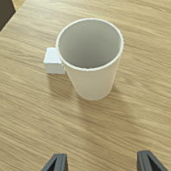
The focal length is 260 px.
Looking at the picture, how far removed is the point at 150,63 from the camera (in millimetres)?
439

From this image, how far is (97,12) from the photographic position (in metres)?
0.51

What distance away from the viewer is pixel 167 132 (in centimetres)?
37.5

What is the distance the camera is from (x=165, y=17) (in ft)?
1.61

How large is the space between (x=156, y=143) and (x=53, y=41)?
26.3cm

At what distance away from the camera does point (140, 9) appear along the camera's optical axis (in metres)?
0.51

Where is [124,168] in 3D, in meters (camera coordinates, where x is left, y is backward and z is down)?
(-0.055, -0.354, 0.119)

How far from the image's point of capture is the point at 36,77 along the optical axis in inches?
17.44

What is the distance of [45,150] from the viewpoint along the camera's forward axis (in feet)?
1.23

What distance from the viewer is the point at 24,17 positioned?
1.707ft

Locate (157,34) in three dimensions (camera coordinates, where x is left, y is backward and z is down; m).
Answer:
(-0.138, -0.471, -0.097)

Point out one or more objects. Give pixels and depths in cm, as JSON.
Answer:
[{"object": "cube", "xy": [53, 62], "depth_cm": 41.6}, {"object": "cup", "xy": [90, 53], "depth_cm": 41.0}]
